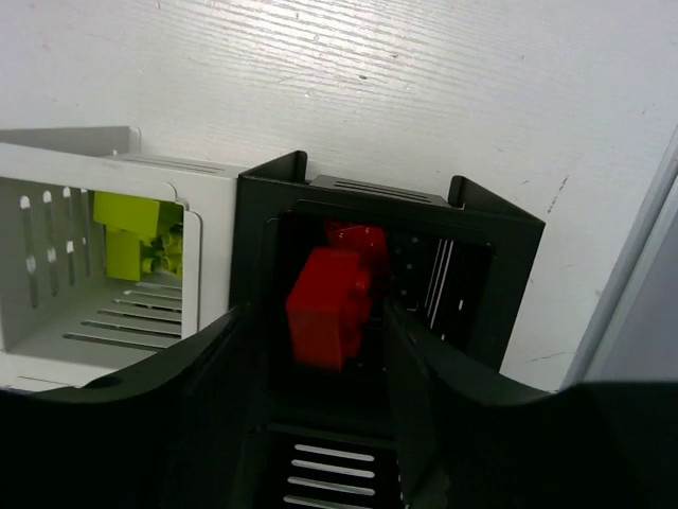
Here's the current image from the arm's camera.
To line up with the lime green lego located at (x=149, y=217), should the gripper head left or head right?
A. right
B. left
B.
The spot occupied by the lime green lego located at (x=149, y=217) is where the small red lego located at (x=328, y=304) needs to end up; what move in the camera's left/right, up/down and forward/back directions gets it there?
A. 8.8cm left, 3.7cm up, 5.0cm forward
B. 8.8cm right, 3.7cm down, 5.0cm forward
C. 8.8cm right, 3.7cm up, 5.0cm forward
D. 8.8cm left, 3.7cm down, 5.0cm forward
A.
